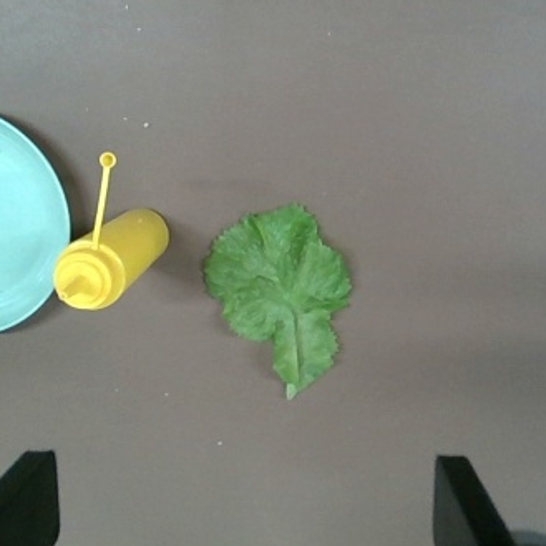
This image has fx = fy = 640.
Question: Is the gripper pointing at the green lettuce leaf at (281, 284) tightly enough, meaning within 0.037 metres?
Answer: Yep

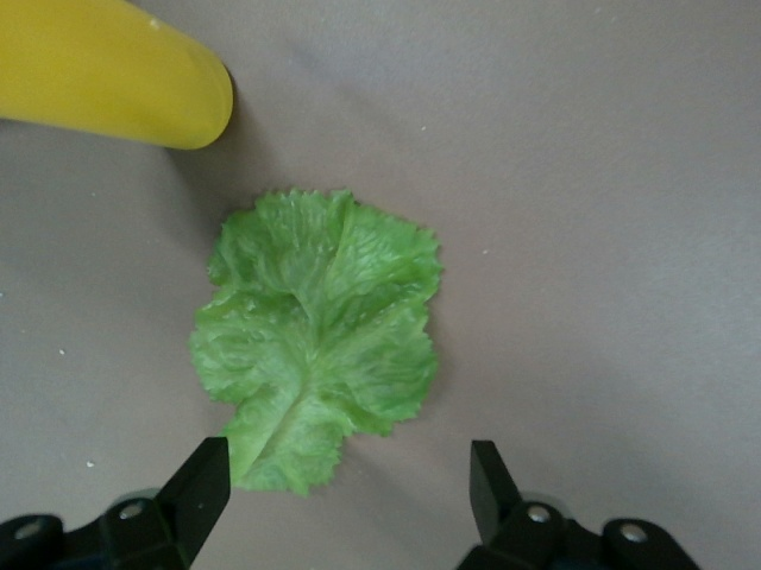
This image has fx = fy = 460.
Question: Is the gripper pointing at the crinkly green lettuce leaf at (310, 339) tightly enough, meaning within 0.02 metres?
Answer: Nope

